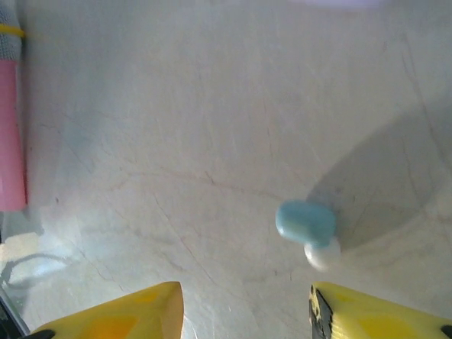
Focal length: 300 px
> In the wrist view, how should the gripper be shifted to sit in line with the teal earbud at (x=307, y=223)? Roughly is fine.
Right 2cm, then up 1cm.
> Should the hand be moved left or right to match up with the pink stick at (x=11, y=137)?
Left.
> From the fingertips, how far forward (along the gripper axis) is the pink stick at (x=11, y=137)? Roughly is fine.
18cm.
> In the direction the gripper is pointing, how far off is the teal earbud at (x=307, y=223)? Roughly is fine.
2cm.
